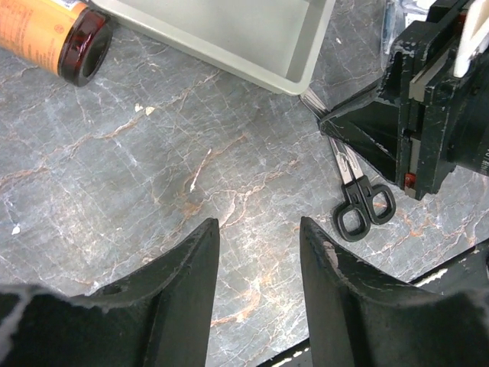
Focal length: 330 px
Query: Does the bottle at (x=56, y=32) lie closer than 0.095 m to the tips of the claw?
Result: nope
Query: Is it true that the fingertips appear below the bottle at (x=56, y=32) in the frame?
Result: yep
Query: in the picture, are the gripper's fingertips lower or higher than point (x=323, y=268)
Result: higher
